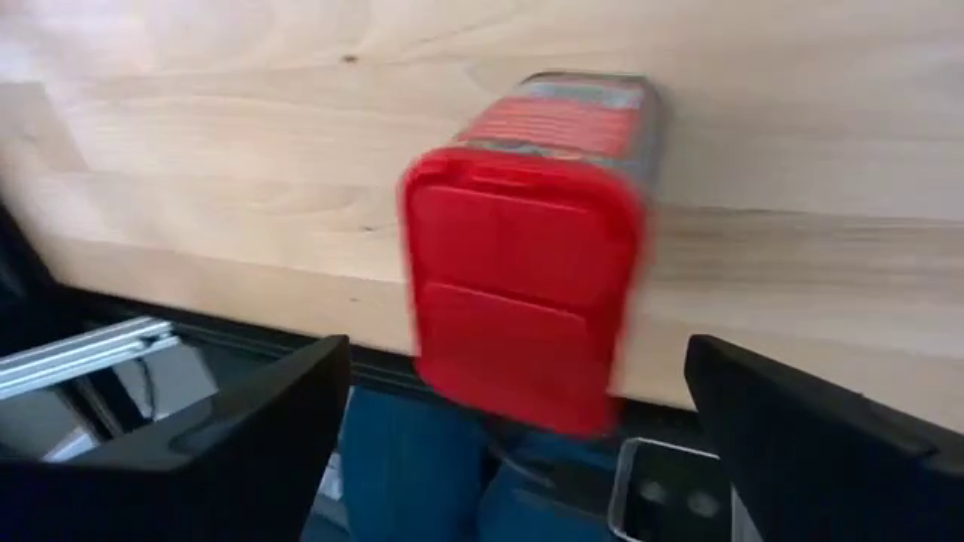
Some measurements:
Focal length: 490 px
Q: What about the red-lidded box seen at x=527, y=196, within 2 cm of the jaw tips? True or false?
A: False.
